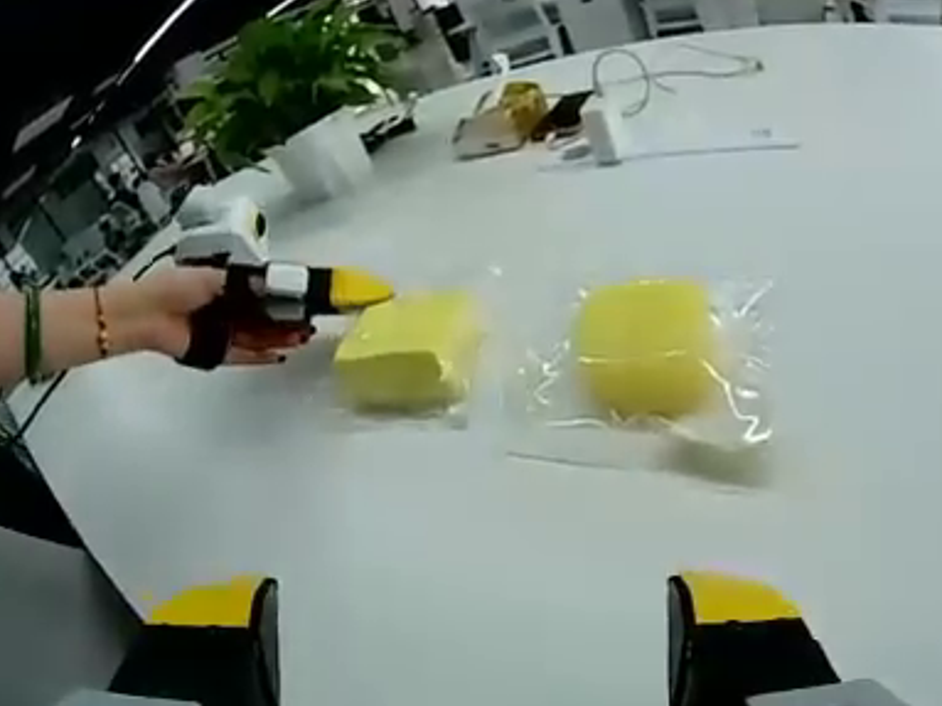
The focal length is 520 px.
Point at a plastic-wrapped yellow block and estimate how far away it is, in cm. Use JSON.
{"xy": [409, 353], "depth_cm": 32.5}
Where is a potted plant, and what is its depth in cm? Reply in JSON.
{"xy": [288, 82], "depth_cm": 65.7}
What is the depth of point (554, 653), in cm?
19.2
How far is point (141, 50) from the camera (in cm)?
401.3
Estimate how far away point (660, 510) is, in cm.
22.2
